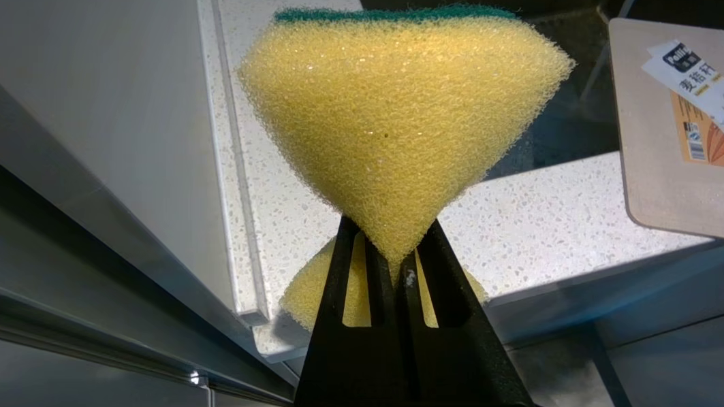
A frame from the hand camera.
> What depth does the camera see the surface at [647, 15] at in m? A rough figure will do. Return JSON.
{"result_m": 0.72}
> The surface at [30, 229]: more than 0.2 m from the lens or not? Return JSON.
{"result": false}
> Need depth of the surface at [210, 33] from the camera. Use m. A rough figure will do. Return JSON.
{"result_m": 0.39}
